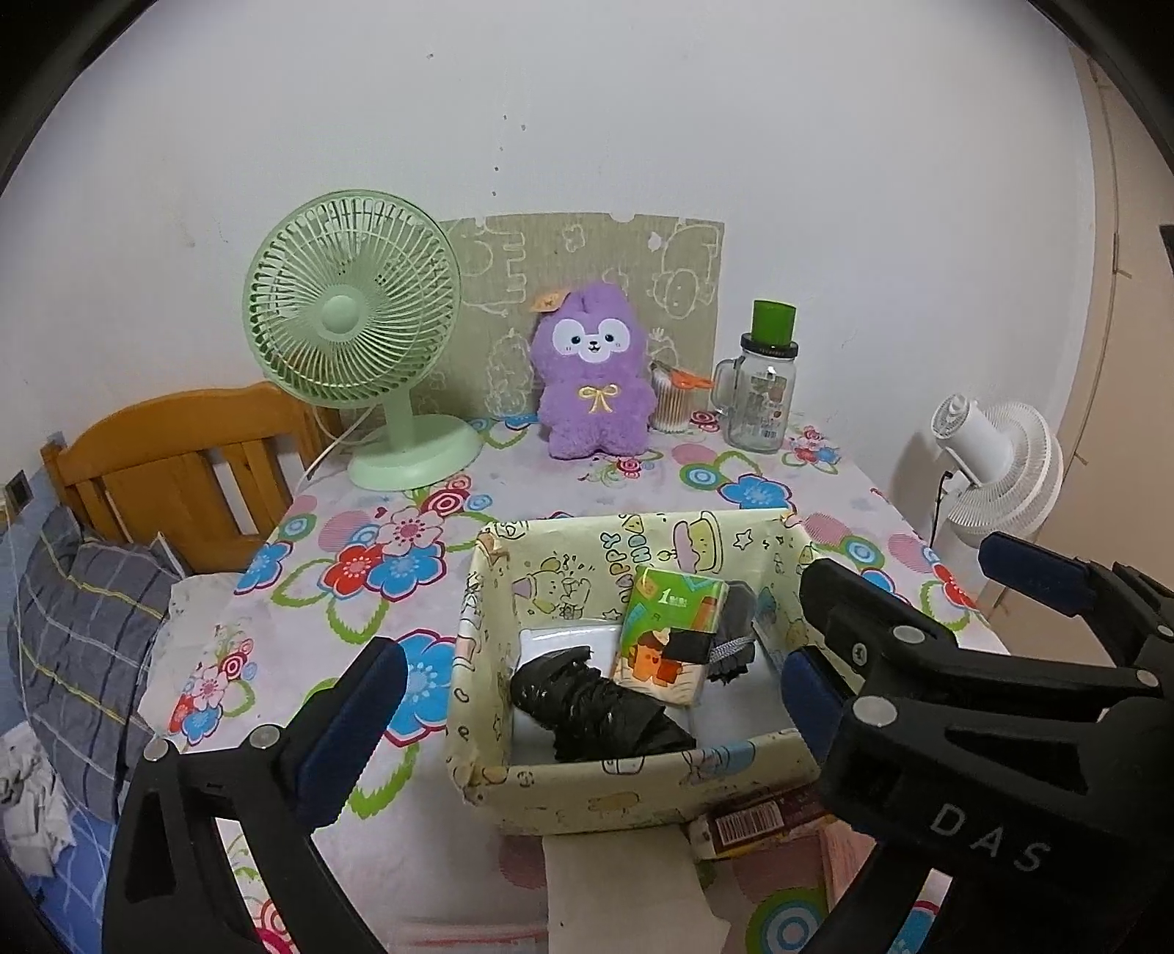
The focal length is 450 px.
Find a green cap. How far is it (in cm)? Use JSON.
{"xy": [773, 324], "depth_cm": 45.8}
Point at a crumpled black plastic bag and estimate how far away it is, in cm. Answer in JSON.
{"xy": [597, 709], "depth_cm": 22.1}
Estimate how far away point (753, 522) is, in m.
0.270
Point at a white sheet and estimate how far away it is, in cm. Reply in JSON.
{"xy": [624, 889], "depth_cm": 14.9}
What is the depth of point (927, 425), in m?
0.709
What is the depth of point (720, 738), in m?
0.236
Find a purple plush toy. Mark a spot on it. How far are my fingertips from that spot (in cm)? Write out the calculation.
Where the fingertips would meet: pixel (591, 630), depth ≈ 13.1 cm
Purple plush toy: pixel (593, 381), depth ≈ 49.2 cm
Ahead = object depth − fingertip depth = 49.2 − 13.1 = 36.1 cm
Right of the fingertips ≈ 0.2 cm
Down from the fingertips ≈ -18.1 cm
Total distance = √(ahead² + right² + down²) = √(36.1² + 0.2² + (-18.1)²) = 40.4 cm
